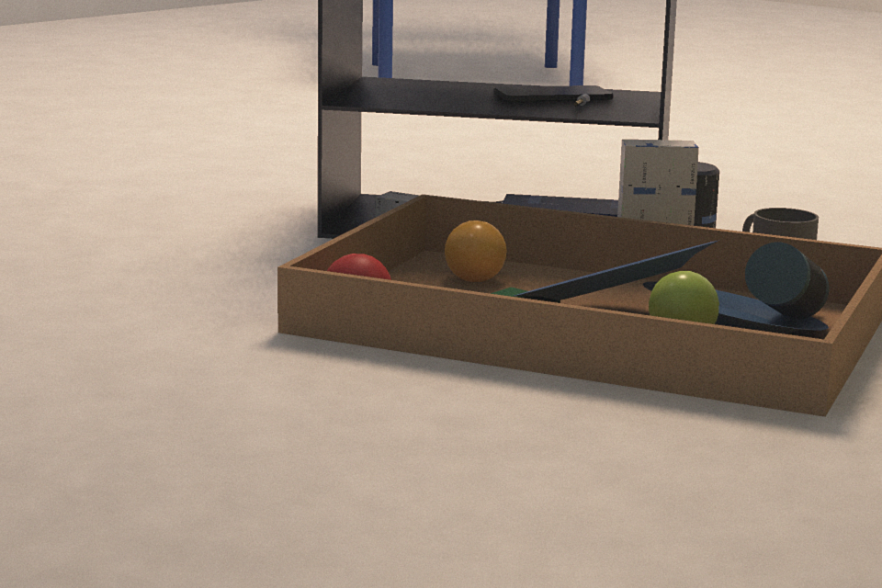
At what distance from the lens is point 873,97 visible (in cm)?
348.8

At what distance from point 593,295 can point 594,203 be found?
0.992 ft

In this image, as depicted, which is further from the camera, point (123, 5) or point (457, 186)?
point (123, 5)

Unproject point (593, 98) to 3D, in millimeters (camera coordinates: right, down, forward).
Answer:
(208, -265, 2329)

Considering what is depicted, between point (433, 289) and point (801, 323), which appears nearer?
point (433, 289)

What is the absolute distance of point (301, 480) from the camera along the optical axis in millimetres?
1488

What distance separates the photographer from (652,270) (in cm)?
182.6

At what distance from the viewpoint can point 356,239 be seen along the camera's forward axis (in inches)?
79.79

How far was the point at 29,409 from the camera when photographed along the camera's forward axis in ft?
5.381

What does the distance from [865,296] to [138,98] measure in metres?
1.817

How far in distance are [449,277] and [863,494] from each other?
746 millimetres

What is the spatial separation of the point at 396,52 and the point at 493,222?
1.818m

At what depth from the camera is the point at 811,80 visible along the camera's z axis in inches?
145.21

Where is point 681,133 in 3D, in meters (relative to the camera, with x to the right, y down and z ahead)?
(0.429, -0.286, 3.067)

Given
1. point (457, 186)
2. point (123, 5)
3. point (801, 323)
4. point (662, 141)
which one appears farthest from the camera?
point (123, 5)

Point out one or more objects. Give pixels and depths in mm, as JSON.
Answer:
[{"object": "plate", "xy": [617, 275], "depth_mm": 1809}, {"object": "phone", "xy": [551, 93], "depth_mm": 2329}]

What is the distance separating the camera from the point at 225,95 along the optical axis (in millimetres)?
3341

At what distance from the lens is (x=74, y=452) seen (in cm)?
153.7
